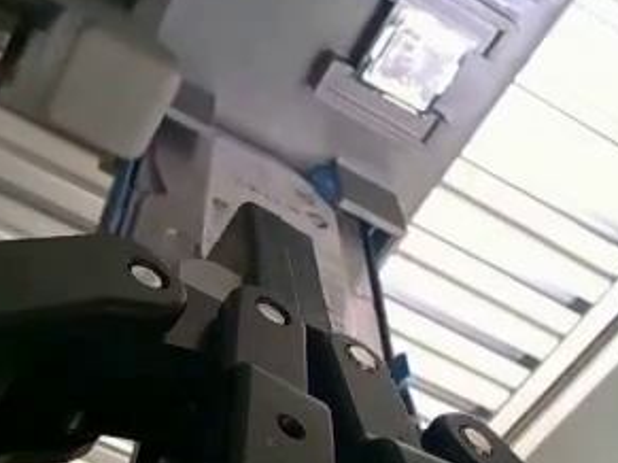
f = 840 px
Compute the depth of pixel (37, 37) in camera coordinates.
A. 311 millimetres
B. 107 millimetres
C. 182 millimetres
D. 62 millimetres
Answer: A
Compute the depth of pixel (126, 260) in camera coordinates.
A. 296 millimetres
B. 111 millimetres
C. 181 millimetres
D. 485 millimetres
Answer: B
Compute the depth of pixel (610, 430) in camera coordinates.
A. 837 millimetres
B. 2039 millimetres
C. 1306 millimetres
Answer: C
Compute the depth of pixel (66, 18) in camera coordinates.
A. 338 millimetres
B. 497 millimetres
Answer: A
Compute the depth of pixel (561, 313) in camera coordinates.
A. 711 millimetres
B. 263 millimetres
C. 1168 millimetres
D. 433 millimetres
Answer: D
